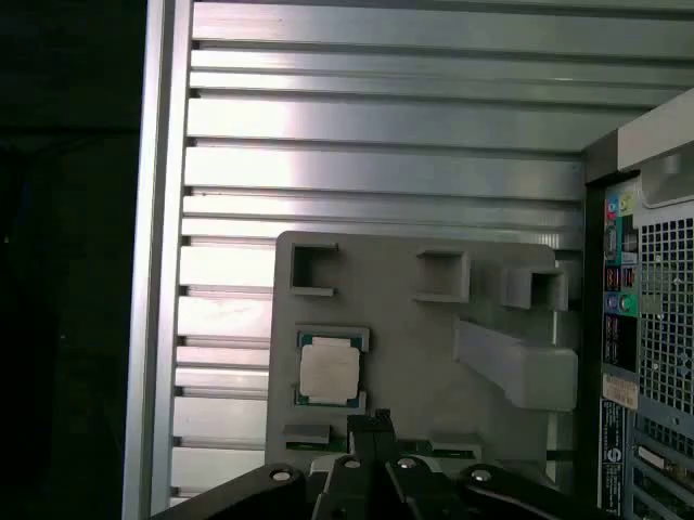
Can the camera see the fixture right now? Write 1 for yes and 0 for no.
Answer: 1
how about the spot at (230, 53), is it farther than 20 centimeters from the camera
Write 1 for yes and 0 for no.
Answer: 1
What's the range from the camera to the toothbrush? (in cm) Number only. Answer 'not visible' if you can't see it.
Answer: not visible
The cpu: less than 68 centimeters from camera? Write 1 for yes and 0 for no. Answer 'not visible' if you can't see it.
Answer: 1
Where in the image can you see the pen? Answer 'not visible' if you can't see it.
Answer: not visible
